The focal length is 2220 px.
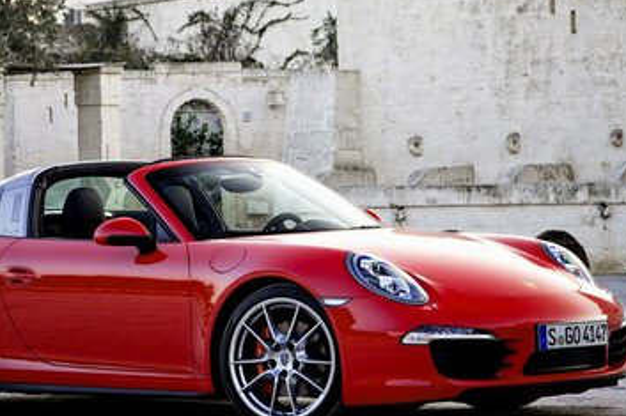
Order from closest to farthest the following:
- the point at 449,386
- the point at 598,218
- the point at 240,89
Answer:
the point at 449,386, the point at 598,218, the point at 240,89

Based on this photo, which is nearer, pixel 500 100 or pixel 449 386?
pixel 449 386

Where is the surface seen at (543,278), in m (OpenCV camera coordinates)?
(0.97, 0.30, 9.34)

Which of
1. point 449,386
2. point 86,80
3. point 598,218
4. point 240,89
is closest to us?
point 449,386

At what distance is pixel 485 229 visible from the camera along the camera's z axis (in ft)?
108

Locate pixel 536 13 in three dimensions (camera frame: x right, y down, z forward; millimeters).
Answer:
(3513, -3067, 34960)

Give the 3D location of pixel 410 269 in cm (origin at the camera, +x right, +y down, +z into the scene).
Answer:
(40, 25, 909)

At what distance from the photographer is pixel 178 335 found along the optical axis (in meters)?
9.41

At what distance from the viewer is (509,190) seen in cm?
3207

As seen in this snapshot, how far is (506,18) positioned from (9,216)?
1015 inches

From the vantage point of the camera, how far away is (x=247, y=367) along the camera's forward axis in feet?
30.0

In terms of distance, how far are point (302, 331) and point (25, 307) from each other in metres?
1.54

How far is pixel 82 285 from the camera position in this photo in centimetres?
973

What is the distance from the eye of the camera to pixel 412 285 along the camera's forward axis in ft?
29.4

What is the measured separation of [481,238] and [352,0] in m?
28.3

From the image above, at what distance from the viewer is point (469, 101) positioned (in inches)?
1428

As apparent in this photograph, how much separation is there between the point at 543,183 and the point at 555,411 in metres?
22.1

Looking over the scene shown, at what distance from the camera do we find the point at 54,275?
32.3 ft

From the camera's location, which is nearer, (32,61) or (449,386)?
(449,386)

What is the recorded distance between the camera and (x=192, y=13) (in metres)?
62.5

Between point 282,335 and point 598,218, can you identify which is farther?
point 598,218

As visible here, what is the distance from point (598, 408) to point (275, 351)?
165 cm

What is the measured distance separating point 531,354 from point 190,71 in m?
40.8
